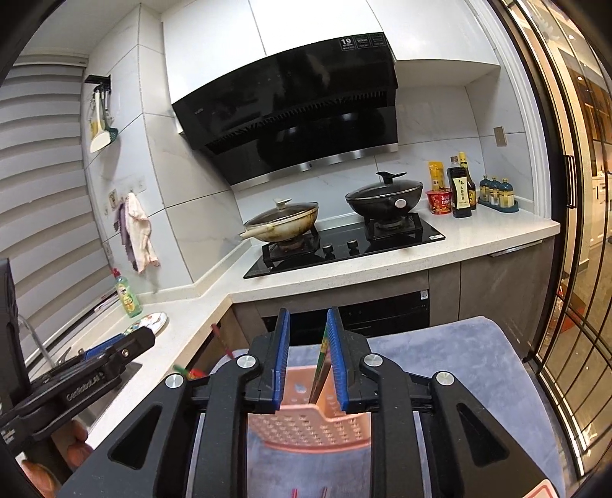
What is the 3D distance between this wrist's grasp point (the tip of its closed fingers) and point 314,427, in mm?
208

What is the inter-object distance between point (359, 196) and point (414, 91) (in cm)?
73.8

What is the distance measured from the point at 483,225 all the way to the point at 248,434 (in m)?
0.979

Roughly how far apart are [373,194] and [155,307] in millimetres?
966

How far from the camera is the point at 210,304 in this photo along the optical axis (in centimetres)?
73.4

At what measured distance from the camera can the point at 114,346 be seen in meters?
0.112

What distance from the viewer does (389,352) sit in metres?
0.431

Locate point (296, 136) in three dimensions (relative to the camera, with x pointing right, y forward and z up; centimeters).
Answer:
(-5.2, 97.4, 54.7)

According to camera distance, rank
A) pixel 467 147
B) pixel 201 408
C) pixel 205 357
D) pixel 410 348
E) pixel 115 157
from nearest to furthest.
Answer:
pixel 201 408
pixel 410 348
pixel 205 357
pixel 115 157
pixel 467 147

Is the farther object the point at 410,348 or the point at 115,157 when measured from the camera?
the point at 115,157

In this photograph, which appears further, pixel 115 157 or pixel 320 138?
pixel 320 138

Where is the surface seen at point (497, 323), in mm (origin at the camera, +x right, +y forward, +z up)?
(767, 700, -268)

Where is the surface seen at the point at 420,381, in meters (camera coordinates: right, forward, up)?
(0.040, 0.069, -0.044)

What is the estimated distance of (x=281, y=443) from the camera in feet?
0.917

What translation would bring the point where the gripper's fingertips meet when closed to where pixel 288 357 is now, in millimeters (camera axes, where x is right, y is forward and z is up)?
(-44, 375, -191)

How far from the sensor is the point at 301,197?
1.214 m

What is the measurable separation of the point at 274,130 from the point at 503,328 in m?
1.316

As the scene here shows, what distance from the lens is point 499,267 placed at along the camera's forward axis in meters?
0.619

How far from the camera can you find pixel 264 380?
0.236 ft

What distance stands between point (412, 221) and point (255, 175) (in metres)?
0.782

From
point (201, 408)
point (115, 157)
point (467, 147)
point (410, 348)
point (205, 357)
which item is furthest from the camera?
point (467, 147)

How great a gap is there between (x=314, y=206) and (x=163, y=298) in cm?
74.2

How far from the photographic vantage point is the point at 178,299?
0.833 meters

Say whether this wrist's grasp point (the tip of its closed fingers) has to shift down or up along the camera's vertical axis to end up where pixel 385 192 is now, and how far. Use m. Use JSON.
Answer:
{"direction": "up", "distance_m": 0.261}

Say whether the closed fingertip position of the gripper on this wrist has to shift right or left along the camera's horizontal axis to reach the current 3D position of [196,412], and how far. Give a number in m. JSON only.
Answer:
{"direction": "left", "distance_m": 0.040}

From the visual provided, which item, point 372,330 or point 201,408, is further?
point 372,330

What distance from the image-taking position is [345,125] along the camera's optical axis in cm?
92.4
